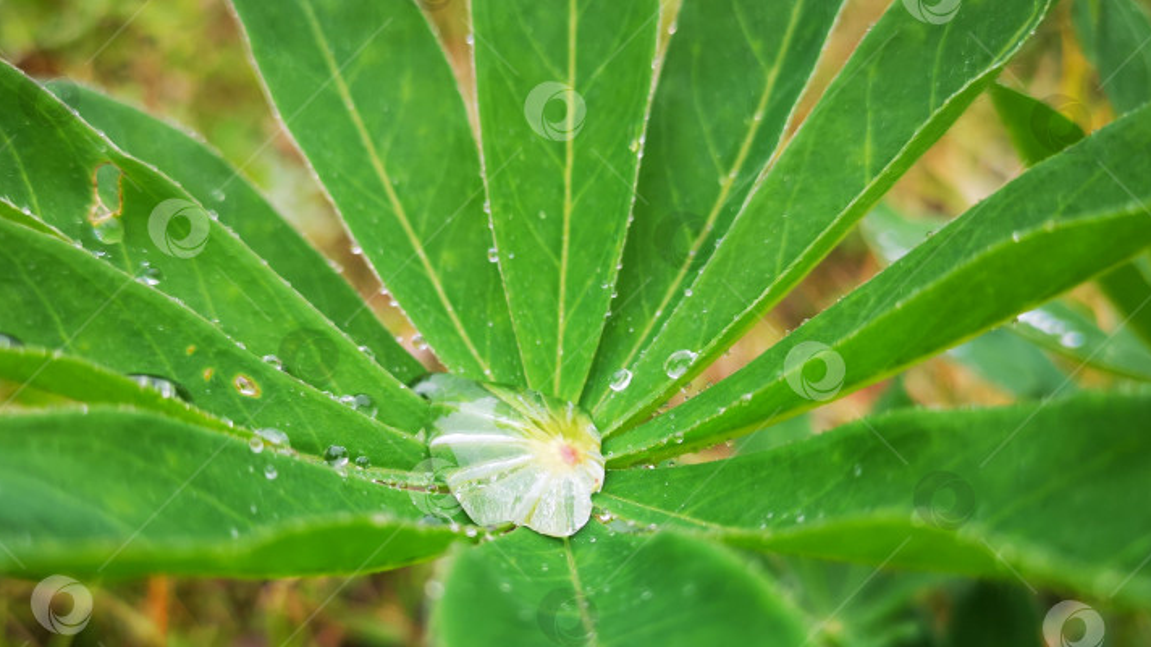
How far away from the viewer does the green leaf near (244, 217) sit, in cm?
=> I'd say 10.1cm.
